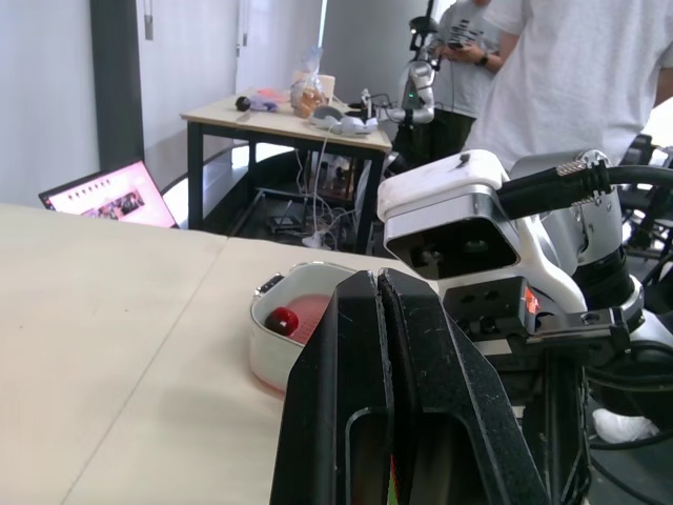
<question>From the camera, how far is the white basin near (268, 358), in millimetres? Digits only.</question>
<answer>369</answer>
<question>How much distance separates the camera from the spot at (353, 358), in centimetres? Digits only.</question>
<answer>6.5</answer>
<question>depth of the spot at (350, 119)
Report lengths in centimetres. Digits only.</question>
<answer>146.1</answer>
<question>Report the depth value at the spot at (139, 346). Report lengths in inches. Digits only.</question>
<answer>16.4</answer>
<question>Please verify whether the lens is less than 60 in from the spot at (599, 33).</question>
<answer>yes</answer>
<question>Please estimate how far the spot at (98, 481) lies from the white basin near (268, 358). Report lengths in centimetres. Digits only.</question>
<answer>15.1</answer>
